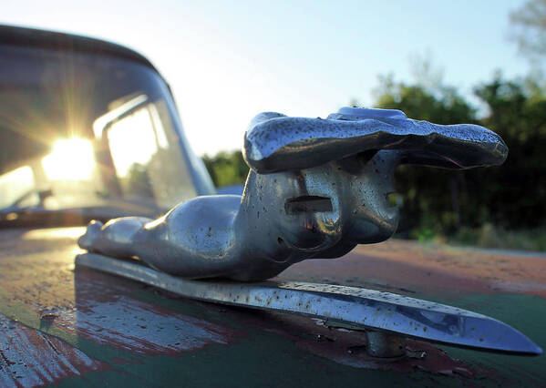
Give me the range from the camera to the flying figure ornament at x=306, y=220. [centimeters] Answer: About 30 centimeters.
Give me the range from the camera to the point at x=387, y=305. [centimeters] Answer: About 30 centimeters.
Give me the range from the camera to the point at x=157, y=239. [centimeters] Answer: About 39 centimeters.
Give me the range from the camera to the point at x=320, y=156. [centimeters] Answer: About 28 centimeters.
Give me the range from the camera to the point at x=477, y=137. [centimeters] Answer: About 31 centimeters.
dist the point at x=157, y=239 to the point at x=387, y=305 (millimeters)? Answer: About 137 millimeters apart.
